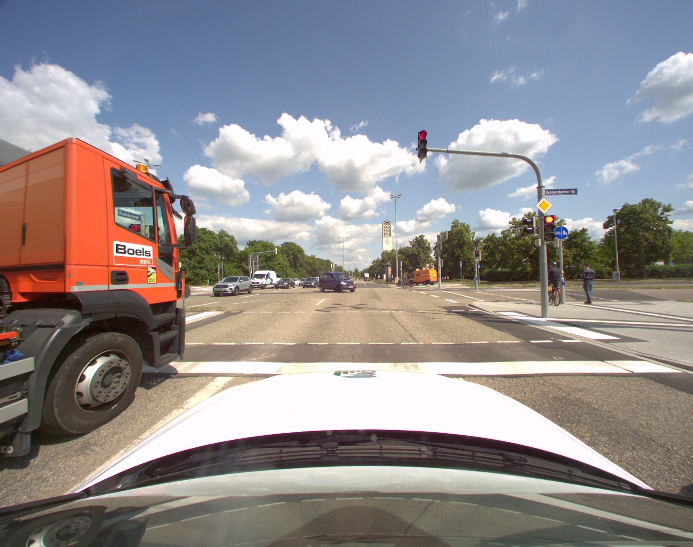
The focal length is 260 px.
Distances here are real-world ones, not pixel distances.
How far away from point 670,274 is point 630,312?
44.6 metres

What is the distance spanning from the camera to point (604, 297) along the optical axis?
44.4 ft

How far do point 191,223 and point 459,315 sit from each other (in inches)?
328

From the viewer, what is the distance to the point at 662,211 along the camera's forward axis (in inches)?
1201

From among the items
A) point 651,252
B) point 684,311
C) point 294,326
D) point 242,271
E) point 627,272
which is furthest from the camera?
point 242,271

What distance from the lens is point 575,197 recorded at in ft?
25.5

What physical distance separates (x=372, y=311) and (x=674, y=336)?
25.3 feet

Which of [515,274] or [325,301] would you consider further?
[515,274]

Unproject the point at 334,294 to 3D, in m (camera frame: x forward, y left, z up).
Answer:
(19.43, 1.27, -1.65)

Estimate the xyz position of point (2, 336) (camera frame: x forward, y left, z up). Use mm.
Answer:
(1849, 2490, -452)

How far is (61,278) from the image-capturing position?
2.49 meters

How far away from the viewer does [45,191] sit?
7.71 feet

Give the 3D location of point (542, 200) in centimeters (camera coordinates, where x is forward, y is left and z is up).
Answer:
(826, -608, 226)

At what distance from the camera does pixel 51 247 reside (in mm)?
2407

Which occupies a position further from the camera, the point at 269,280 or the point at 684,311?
the point at 269,280

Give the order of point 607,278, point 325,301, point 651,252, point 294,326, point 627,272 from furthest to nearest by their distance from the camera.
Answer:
point 607,278 > point 627,272 > point 651,252 > point 325,301 > point 294,326

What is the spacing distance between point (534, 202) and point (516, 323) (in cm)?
391

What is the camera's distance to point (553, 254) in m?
34.2

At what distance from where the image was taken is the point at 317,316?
364 inches

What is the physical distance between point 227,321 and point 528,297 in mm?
15333

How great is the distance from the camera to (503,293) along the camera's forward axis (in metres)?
17.3

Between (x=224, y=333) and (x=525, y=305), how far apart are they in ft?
37.9
